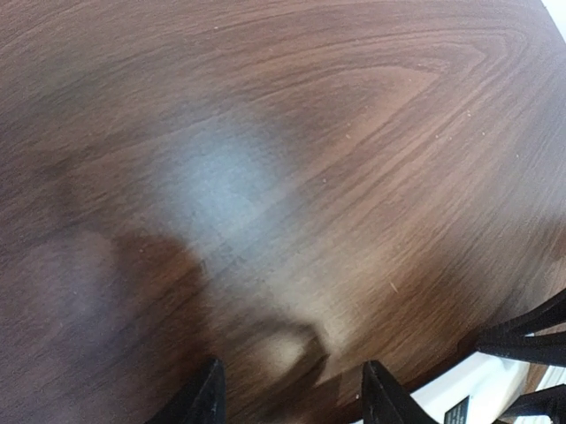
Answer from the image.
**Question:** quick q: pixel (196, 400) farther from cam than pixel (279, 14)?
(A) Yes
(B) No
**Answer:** B

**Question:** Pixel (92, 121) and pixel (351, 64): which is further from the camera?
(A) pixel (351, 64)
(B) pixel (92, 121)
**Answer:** A

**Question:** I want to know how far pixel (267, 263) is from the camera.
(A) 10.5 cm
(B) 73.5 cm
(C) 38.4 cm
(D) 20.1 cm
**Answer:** A

